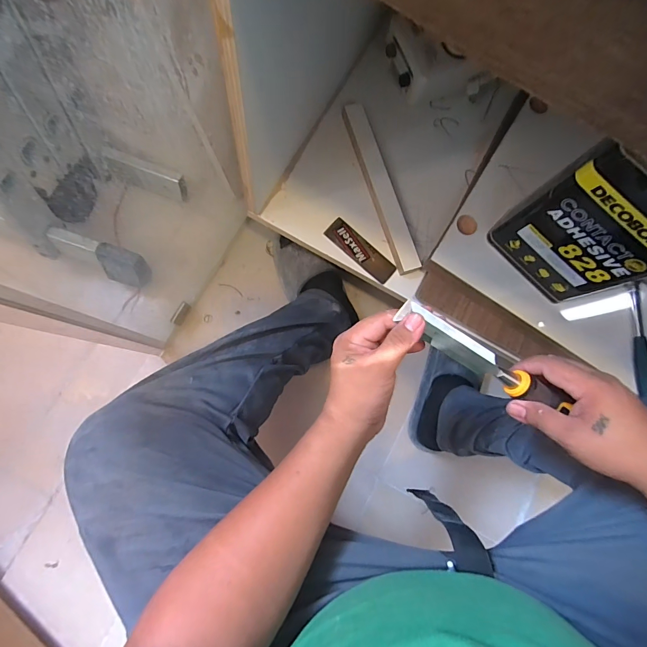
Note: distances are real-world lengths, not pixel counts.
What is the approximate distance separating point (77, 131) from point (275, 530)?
70.2 centimetres

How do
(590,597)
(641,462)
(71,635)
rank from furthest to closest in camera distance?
1. (71,635)
2. (590,597)
3. (641,462)

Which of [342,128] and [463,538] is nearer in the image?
[463,538]

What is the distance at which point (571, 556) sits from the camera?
13.43 inches

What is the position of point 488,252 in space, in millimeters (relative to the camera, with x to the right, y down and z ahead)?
(274, -117, 606)

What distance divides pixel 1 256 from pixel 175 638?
0.74 m

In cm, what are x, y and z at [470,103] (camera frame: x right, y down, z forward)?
(27.6, -41.2, 68.1)

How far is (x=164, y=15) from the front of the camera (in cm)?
28.9

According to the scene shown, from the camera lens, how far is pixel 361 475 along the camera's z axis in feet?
2.29

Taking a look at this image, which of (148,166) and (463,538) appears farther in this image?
(148,166)

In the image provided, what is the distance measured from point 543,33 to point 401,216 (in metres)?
0.42

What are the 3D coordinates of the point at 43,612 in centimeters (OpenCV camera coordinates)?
(-46.0, 47.4, 59.6)

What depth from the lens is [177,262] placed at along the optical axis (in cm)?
72.3

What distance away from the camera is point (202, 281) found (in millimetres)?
716

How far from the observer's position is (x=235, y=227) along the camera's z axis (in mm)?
739

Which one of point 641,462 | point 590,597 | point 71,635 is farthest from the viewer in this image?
point 71,635

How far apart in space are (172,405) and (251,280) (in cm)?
37.6

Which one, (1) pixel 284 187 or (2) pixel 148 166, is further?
(2) pixel 148 166

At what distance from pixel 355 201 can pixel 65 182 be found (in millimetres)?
506

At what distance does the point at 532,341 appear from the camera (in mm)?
599

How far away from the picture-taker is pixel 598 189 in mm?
410

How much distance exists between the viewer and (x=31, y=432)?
2.182 feet

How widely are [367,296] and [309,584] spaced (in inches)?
19.93
